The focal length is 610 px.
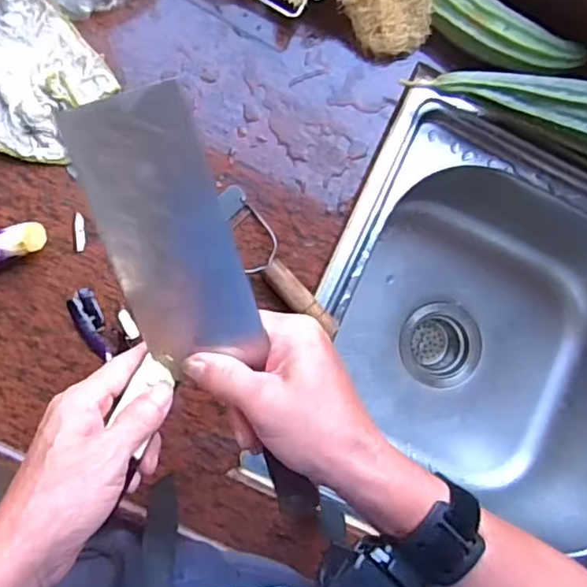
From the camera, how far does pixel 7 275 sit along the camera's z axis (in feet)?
1.754

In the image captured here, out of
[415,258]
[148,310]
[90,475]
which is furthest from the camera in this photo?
[415,258]

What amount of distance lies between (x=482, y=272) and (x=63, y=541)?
24.94 inches

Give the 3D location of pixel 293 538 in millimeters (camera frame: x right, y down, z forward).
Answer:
(-3, 222, 573)

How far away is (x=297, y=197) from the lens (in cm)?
57.5

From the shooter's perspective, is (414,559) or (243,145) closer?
(414,559)

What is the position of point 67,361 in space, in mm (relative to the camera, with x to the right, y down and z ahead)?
(-205, 60, 540)

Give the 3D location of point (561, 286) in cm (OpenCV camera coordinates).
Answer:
(34.0, -1.2, 81.4)

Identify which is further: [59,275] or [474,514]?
[59,275]

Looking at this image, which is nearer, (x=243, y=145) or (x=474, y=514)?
(x=474, y=514)

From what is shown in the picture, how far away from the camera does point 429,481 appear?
0.366 metres

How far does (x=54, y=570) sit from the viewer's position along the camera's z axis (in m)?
0.337

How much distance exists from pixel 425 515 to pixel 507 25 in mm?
445

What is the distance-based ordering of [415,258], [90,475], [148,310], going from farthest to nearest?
[415,258] → [148,310] → [90,475]

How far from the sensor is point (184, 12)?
568 millimetres

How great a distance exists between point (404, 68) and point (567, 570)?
0.450 metres

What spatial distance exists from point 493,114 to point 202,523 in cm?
47.6

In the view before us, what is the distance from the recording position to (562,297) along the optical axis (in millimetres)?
817

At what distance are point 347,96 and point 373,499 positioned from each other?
38.7cm

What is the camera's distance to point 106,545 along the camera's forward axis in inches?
20.47

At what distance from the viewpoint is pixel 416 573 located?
1.166 ft

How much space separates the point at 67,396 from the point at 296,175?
306mm

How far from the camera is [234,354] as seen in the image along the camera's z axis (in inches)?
15.08
